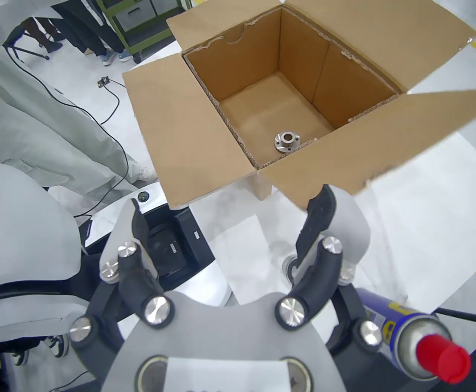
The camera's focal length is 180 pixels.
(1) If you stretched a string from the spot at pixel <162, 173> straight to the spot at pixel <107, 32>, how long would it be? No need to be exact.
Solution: 208 cm.
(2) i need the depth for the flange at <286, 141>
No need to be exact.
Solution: 38 cm.
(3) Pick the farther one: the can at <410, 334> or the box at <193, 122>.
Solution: The box.
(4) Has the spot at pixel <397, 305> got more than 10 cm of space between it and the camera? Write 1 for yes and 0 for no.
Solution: 1
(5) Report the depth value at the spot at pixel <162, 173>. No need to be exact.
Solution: 23 cm.
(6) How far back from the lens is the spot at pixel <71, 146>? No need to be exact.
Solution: 65 cm.
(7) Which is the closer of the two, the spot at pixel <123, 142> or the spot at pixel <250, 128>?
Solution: The spot at pixel <250, 128>.
